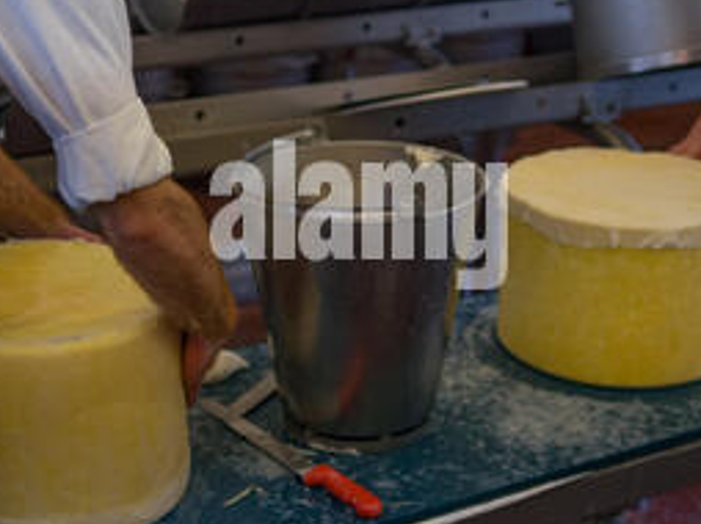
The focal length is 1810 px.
### how long is the thing, the stainless steel bucket at x=360, y=307
Give it in meters. Leave out the unit.
0.36

